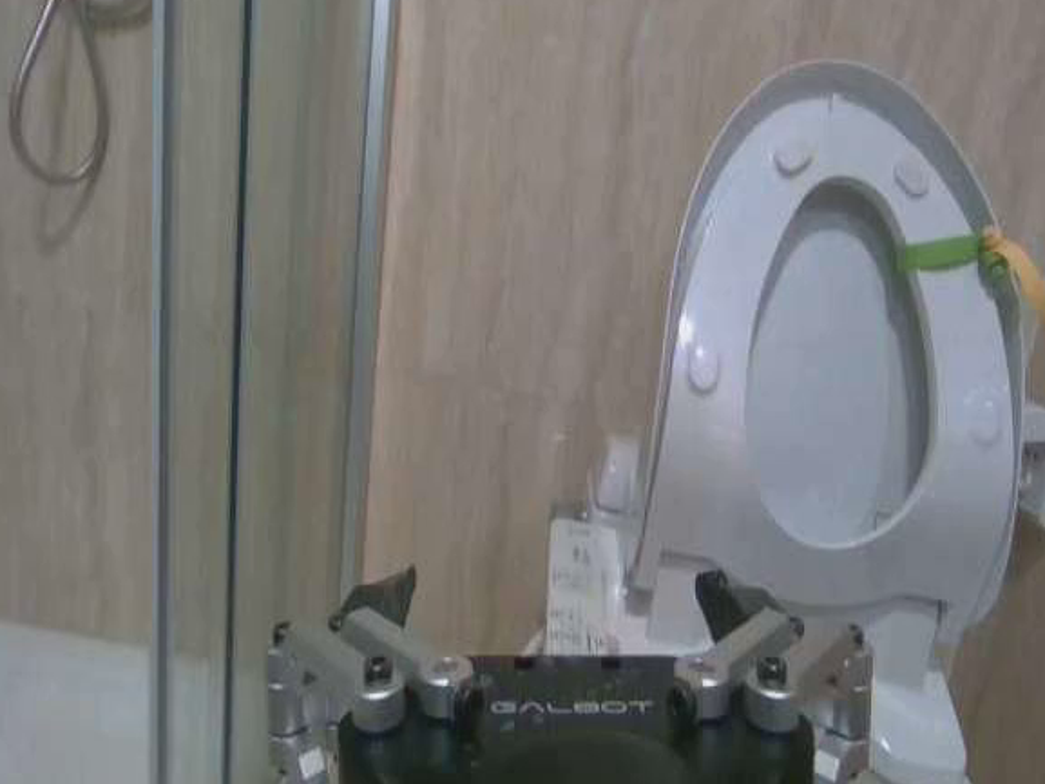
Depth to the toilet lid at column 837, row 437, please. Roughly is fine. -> 69 cm
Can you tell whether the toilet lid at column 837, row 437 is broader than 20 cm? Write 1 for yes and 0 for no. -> 1
